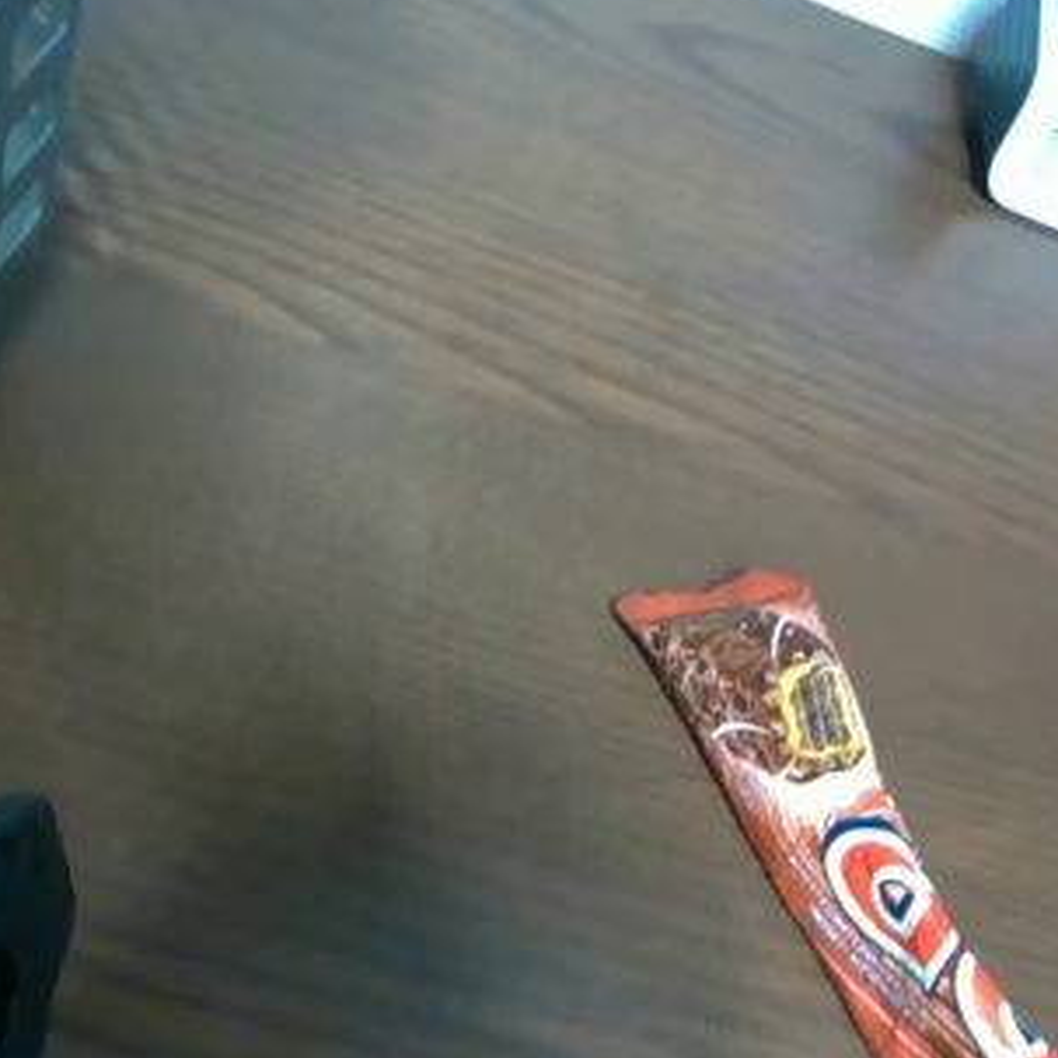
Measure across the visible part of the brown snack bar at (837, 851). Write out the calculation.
Real span ≈ 3.2 cm
Edge pixels: (775, 887), (899, 816)
Span in pixels = sqrt((899 - 775)^2 + (887 - 816)^2) = 143 px
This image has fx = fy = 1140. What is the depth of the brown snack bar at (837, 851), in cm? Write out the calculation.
Distance from the camera = focal length * real span / span in pixels = 1140 * 3.2 / 143 = 25.5 cm
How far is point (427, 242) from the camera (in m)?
0.349
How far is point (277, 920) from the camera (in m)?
0.212
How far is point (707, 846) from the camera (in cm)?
25.2
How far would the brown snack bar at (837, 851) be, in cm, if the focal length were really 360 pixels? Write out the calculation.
Distance from the camera = focal length * real span / span in pixels = 360 * 3.2 / 143 = 8.1 cm
